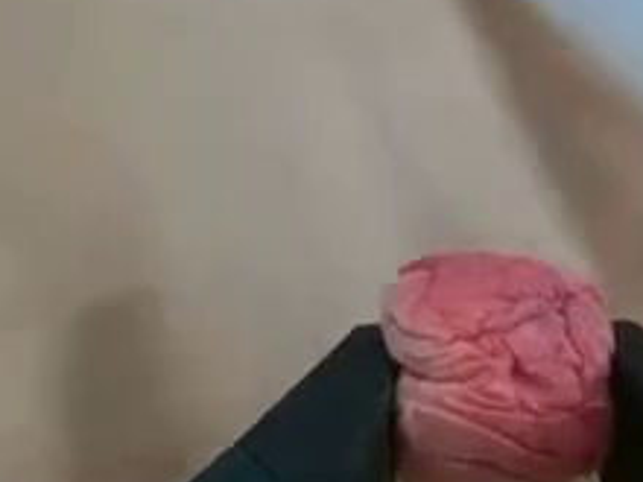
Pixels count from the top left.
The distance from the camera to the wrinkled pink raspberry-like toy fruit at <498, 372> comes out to 3.6 inches.
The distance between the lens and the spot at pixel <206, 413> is 5.0 inches.
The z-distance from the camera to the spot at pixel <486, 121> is 5.2 inches.
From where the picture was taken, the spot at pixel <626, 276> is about 4.7 inches away.
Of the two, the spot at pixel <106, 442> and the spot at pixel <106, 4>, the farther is the spot at pixel <106, 4>.
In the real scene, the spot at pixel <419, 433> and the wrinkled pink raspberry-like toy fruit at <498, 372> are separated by 0.4 inches, point to point.
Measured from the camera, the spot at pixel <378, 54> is 5.5 inches away.
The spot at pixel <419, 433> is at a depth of 3.6 inches.
